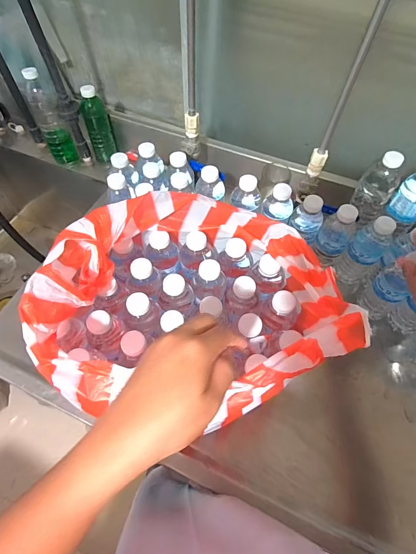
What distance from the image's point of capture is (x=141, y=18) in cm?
69.1

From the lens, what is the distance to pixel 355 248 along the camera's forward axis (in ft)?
1.811

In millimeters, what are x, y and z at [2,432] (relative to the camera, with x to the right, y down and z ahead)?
(-897, 683, 1353)

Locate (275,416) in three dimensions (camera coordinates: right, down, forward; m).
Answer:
(0.112, 0.233, 0.516)

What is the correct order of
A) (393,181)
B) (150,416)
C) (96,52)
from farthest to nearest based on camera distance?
1. (96,52)
2. (393,181)
3. (150,416)

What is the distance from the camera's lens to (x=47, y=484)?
220 millimetres

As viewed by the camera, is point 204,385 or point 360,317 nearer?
point 204,385

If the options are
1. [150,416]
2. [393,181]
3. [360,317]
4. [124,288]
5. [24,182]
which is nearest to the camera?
[150,416]

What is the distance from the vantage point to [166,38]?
2.302 ft

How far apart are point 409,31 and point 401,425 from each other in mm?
770

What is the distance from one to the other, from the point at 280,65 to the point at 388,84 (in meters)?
0.247

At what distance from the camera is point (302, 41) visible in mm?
704

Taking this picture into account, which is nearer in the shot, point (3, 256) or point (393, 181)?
point (393, 181)

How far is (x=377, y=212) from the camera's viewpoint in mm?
609

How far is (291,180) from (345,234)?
0.200 meters

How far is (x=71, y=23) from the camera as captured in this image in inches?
30.66

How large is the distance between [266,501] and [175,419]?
0.345 m

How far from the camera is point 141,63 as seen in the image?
0.777 m

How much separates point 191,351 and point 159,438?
0.061 metres

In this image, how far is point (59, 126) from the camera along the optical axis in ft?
2.582

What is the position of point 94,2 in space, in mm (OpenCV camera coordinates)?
(-259, -629, 709)

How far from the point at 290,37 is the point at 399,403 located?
794 millimetres

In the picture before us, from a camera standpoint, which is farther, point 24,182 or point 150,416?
point 24,182
